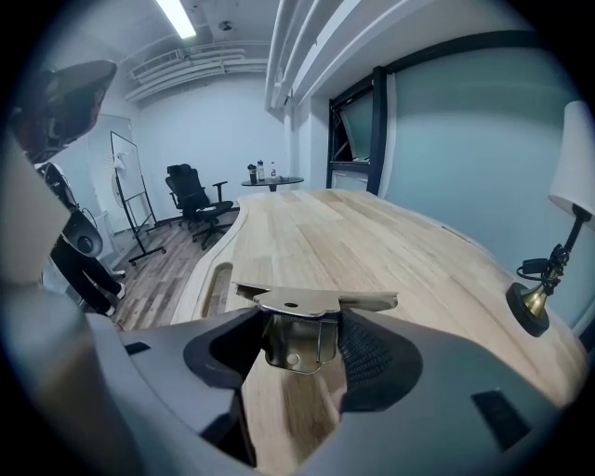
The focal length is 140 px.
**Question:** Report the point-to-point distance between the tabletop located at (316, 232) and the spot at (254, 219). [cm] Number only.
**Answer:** 20.6

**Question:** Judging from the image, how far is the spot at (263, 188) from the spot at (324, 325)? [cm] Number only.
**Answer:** 307.7

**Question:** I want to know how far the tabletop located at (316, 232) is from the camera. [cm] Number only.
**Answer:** 33.8

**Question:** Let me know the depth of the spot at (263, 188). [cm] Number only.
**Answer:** 283.0

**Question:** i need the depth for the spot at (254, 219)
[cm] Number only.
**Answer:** 42.2

